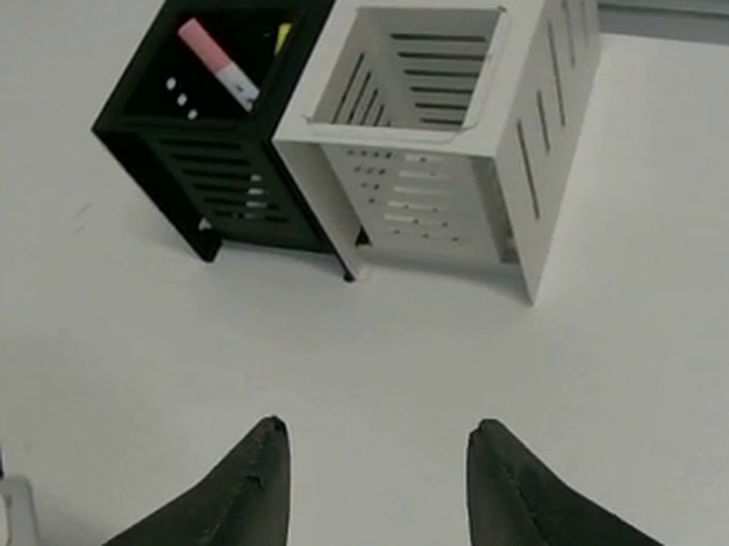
Tell me the sideways distance I'd have to cover to line up with the black container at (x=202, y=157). (Unit: cm) Number only. Positive means right.
=> -9.6
Forward gap along the tool axis between gripper tips and the black container, in cm? Number only.
=> 26.9
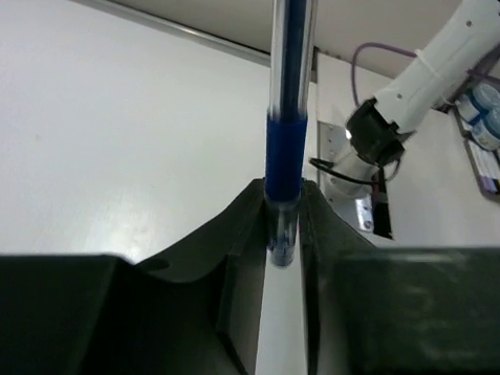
Tell me the sideways distance I'd have to cover to line up with the blue grip. (Unit: cm) Number only. Positive means right.
=> 0.3
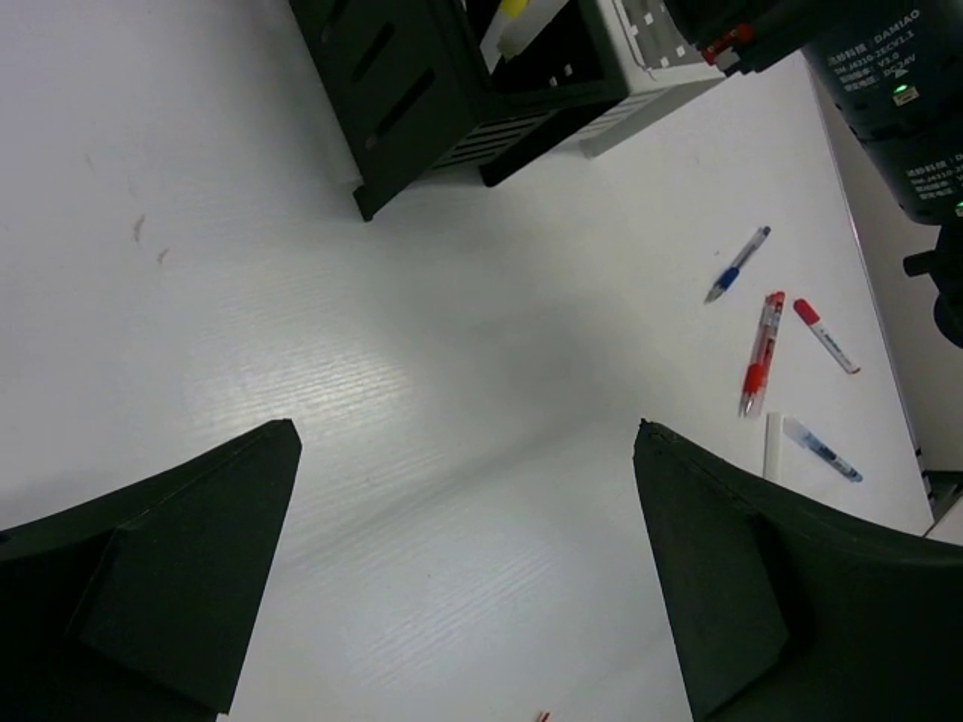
Tell me the sideways distance I'd have to cover to line up with the black holder at (x=419, y=104). (Unit: cm) Number only. Count right as positive.
=> -2.4
